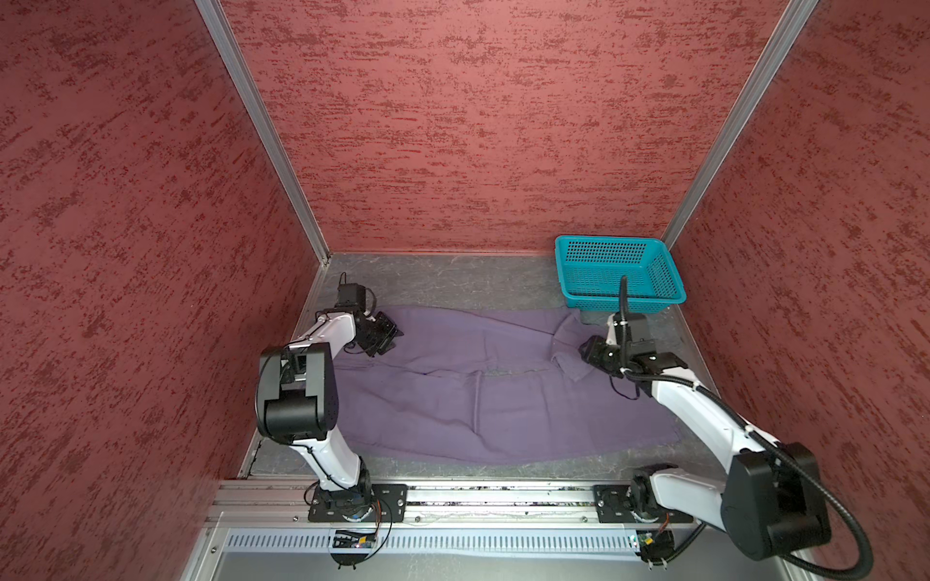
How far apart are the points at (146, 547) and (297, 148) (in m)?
0.911
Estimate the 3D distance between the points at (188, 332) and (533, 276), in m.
0.912
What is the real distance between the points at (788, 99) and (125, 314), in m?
1.335
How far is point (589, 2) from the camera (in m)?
0.712
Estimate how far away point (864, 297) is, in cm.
61.1
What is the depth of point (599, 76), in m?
0.820
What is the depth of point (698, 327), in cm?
107.2
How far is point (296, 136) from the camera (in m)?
0.939
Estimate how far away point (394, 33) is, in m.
0.754
